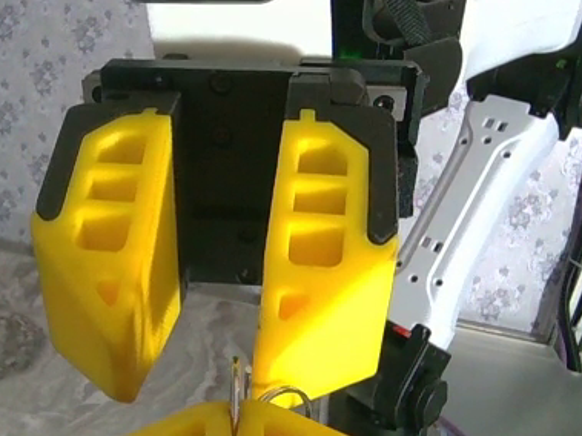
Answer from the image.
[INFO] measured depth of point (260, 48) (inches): 6.9
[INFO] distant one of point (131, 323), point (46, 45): point (46, 45)
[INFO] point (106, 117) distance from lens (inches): 5.5
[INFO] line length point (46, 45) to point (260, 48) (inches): 26.8
